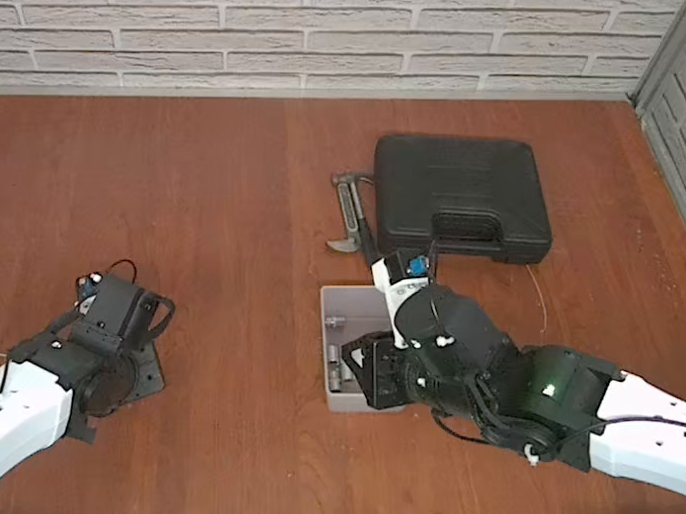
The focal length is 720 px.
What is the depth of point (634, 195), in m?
1.110
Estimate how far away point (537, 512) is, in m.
0.822
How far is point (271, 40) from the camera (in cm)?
118.9
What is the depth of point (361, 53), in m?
1.210
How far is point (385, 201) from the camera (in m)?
1.037
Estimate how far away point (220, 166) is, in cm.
113.6
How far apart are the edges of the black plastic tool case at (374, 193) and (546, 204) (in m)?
0.241
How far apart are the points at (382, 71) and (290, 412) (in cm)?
60.4
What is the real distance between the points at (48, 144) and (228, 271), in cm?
37.8
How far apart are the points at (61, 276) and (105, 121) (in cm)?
29.8
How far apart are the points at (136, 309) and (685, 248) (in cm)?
81.2
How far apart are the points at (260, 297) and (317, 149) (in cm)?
28.0
